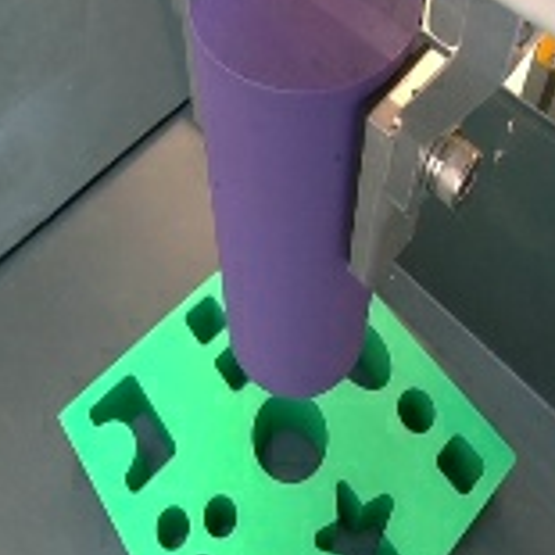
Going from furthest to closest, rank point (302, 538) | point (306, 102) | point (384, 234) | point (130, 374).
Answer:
1. point (130, 374)
2. point (302, 538)
3. point (384, 234)
4. point (306, 102)

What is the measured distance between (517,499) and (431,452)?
0.293 feet

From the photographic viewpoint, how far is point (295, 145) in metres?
0.113

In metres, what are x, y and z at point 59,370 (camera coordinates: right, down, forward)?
(-0.182, 0.058, 0.458)

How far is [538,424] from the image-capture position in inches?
17.41

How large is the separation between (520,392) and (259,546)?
9.44 inches

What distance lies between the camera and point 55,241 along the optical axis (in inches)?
20.37

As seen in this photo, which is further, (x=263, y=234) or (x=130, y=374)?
(x=130, y=374)

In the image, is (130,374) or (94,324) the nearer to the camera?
(130,374)

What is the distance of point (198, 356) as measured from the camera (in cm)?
41.1

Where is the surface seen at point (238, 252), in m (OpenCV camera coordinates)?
(-0.010, -0.005, 0.145)

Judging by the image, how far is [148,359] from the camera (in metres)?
0.409

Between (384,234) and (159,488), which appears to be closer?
(384,234)

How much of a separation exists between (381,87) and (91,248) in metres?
0.448

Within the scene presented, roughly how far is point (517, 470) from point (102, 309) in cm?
35.3

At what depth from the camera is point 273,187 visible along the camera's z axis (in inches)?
4.80

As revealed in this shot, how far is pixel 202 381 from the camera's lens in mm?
402

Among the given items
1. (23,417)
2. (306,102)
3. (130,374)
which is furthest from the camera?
(23,417)

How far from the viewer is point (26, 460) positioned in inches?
16.69

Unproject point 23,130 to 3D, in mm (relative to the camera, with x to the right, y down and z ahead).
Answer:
(-238, -103, 515)

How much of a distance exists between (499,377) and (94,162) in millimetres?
399

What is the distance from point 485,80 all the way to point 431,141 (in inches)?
0.48

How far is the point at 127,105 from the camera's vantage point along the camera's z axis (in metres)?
0.564
